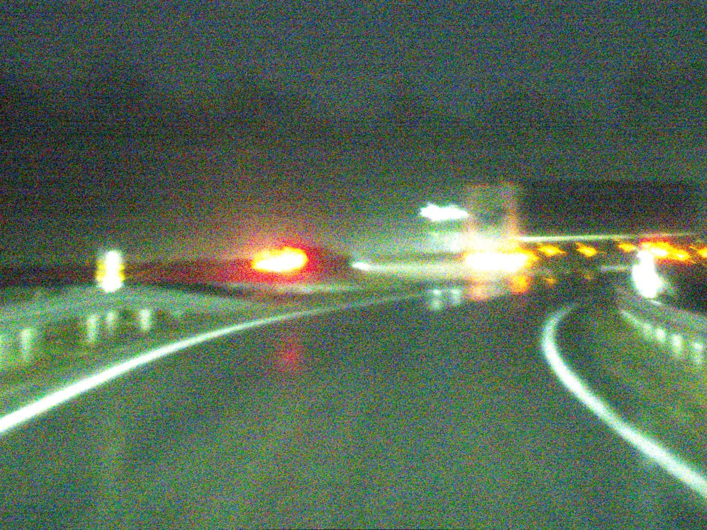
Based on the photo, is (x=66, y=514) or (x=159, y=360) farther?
(x=159, y=360)

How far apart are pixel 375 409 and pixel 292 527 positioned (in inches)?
218

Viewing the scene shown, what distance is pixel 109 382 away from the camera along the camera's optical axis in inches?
615

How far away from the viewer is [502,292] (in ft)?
204

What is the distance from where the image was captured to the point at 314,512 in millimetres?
8392

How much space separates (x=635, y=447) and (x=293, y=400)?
359 centimetres

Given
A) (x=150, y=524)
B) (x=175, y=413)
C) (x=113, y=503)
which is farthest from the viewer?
(x=175, y=413)

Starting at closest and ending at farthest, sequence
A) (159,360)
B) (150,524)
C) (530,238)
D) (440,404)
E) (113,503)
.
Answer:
(150,524)
(113,503)
(440,404)
(159,360)
(530,238)

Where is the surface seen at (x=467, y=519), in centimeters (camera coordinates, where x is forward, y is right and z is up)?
(820, 62, -137)

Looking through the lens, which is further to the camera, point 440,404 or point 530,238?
point 530,238

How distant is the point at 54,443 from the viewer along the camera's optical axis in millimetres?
11046

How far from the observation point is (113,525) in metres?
7.89

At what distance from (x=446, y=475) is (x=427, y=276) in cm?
3554

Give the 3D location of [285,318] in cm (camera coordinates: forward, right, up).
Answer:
(2716, -122, -96)

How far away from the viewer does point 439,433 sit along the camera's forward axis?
38.3 ft

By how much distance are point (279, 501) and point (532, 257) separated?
177 feet

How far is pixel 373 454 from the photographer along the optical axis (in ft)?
35.3

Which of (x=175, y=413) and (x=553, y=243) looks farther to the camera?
(x=553, y=243)

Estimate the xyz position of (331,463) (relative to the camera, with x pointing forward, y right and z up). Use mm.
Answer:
(10323, -149, -1342)

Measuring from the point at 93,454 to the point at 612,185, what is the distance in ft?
188

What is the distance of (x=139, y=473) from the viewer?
958 centimetres

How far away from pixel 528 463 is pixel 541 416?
2.77 meters

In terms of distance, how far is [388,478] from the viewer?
966 centimetres
